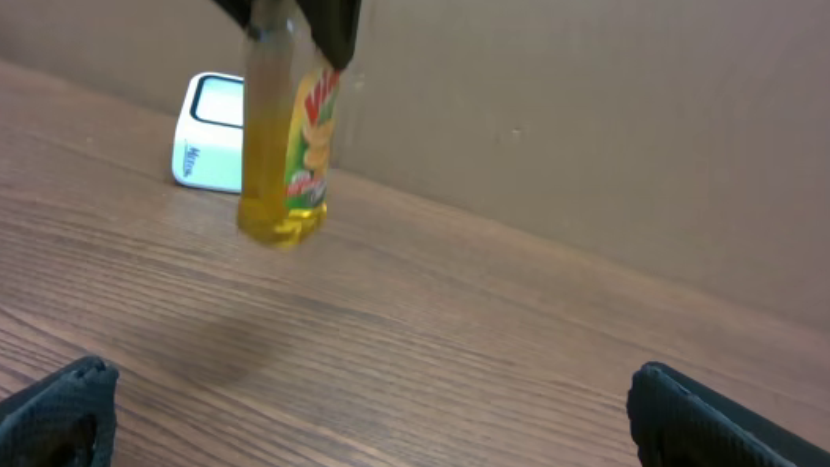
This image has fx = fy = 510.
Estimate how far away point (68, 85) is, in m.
0.677
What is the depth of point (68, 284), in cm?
35.5
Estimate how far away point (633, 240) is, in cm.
60.8
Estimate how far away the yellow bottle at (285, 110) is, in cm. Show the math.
Actual size ≈ 4.4 cm
Endpoints: (244, 107), (332, 115)
Apparent size = √((332 - 244)² + (115 - 107)²) = 88 px
Depth = focal length × actual size / apparent size = 510 × 4.4 / 88 = 25.5 cm
